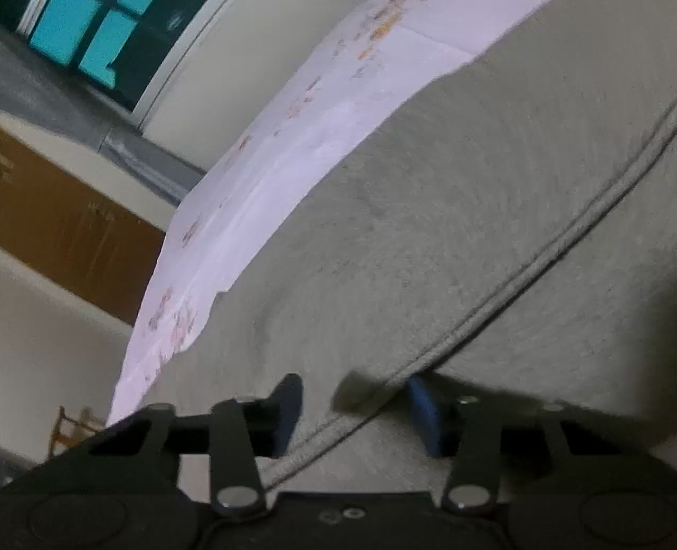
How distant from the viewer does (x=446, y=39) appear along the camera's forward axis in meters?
0.330

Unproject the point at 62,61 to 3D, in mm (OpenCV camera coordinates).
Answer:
(-1450, -1130, 1450)

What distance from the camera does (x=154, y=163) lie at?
1.645m

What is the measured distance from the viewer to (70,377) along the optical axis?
195.0cm

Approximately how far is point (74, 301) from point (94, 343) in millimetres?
319

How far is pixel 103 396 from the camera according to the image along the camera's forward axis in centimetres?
204.0

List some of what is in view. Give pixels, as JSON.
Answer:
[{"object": "pants", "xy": [470, 228]}]

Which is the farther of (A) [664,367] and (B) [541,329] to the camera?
(B) [541,329]

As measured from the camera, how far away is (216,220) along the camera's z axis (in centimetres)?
74.4

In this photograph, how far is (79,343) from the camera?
2124 mm

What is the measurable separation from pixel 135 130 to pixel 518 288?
203.9 centimetres

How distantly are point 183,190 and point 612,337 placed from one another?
184.6cm

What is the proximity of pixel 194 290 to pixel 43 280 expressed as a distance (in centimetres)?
230.2

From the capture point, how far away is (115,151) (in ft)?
5.149

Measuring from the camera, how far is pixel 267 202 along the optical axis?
49.2 centimetres

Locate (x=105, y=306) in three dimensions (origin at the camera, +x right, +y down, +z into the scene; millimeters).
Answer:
(-1544, 185, 2271)

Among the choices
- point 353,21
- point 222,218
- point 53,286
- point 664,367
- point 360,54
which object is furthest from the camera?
point 53,286

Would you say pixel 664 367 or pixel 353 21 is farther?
pixel 353 21
